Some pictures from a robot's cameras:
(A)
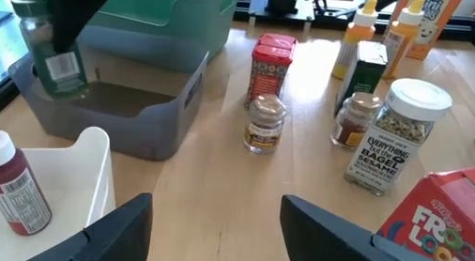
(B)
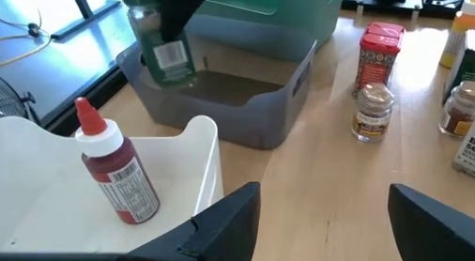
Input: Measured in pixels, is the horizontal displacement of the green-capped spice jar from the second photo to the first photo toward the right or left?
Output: left
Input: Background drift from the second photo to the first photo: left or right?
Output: left
